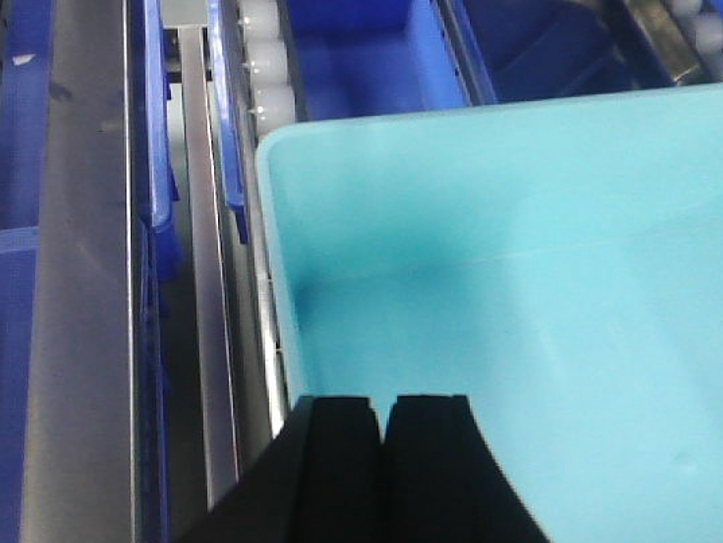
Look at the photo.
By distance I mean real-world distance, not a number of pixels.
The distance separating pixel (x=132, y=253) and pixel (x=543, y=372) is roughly 0.185 m.
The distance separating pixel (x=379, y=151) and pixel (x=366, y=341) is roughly 0.096 m.
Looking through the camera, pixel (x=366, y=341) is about 0.302 m away.
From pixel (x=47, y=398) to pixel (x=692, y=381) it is 0.269 m.
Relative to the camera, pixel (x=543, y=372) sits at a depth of 0.299 m.
